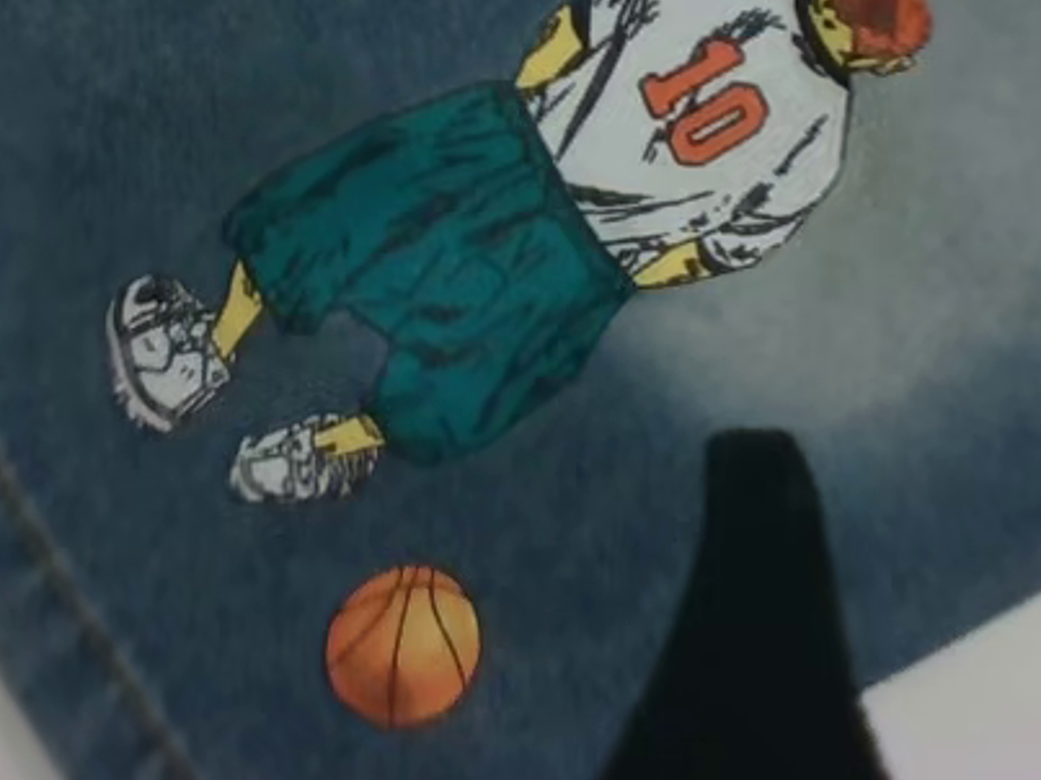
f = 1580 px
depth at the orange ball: 26 centimetres.
